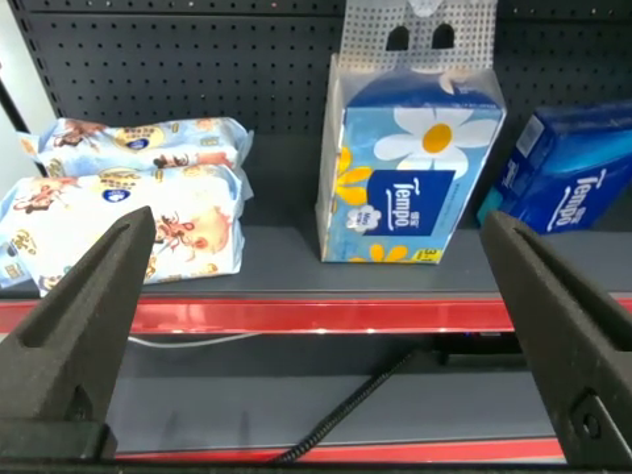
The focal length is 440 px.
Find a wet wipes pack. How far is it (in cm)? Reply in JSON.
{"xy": [80, 149], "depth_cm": 44.8}
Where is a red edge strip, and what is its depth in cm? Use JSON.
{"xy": [192, 315], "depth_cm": 45.8}
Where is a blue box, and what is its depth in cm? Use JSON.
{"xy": [583, 149], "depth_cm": 42.9}
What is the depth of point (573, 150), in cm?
42.7
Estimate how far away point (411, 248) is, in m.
0.466
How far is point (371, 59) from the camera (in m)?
0.360
